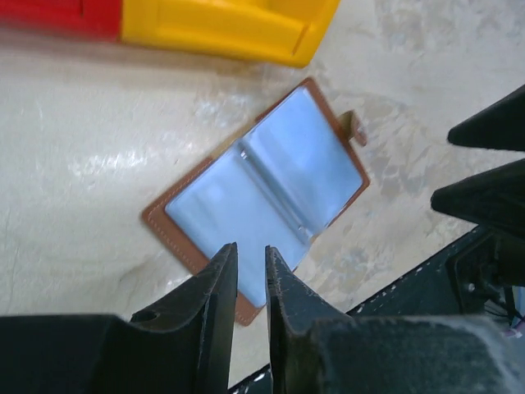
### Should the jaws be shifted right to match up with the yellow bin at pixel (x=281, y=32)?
yes

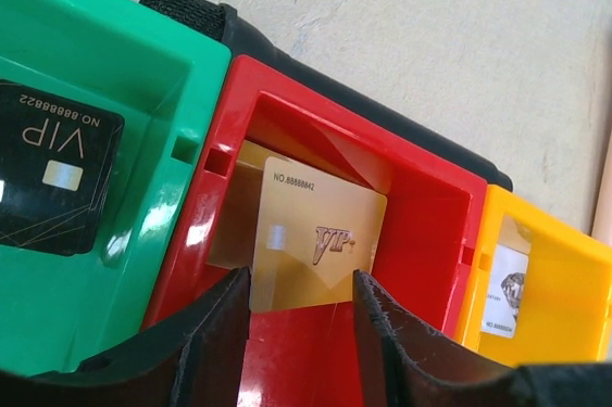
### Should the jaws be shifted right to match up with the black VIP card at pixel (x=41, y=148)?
no

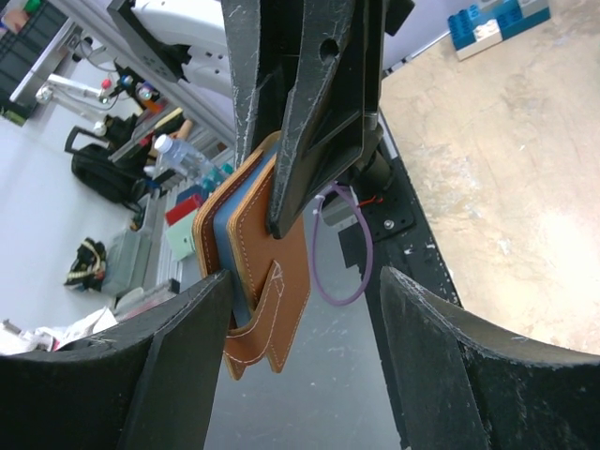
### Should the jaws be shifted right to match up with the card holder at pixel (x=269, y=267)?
no

